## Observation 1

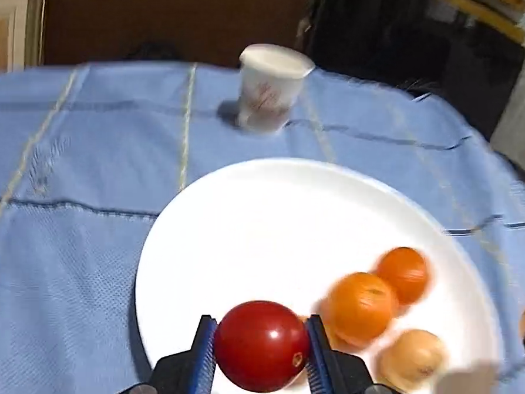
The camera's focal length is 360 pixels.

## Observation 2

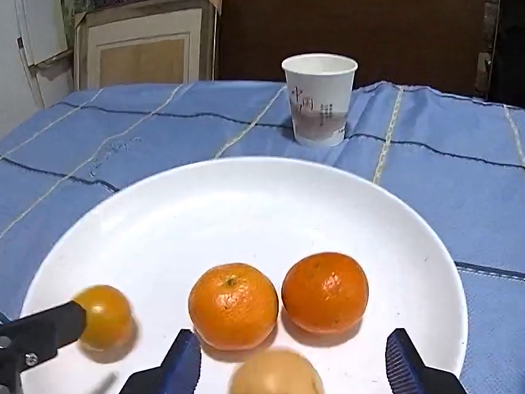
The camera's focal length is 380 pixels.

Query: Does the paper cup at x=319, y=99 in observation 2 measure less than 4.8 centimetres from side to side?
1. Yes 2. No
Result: 2.
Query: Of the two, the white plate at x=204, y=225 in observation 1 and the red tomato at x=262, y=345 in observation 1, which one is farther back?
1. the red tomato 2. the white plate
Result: 2.
